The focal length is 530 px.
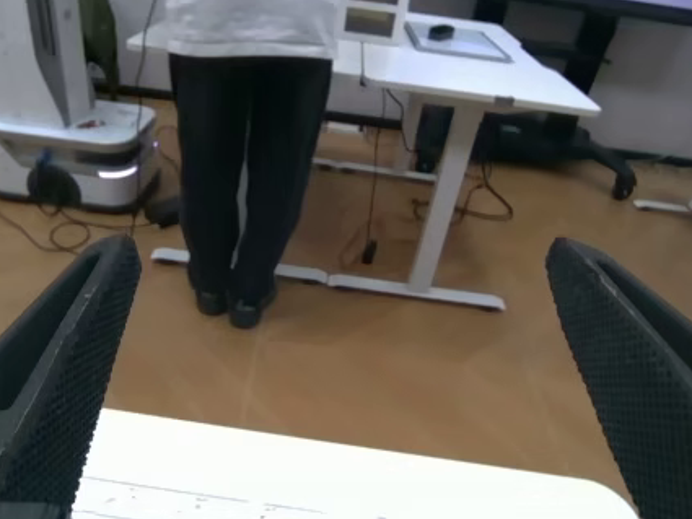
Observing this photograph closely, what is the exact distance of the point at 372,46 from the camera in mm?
1612

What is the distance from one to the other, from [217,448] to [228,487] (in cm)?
3.3

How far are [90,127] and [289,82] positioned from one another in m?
1.085

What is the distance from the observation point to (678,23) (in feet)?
8.197

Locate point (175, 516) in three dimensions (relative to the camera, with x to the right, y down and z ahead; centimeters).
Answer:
(-9.0, 13.5, 26.6)

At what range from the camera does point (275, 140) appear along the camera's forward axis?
123.5 centimetres

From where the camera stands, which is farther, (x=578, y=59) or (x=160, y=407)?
(x=578, y=59)

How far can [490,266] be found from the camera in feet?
6.722

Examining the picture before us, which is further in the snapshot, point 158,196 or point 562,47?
point 562,47

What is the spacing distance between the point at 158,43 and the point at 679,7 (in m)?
2.336

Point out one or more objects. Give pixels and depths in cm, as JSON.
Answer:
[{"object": "floor", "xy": [341, 246], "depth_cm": 201.0}]

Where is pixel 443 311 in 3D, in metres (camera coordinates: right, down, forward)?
(0.318, 0.173, 1.768)

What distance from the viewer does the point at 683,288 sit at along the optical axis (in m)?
2.112

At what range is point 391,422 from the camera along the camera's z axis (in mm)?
1344

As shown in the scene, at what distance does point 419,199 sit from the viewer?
7.991 feet

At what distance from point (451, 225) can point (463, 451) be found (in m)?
1.154

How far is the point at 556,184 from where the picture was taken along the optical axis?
9.174ft

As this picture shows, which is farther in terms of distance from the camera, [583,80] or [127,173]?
[583,80]
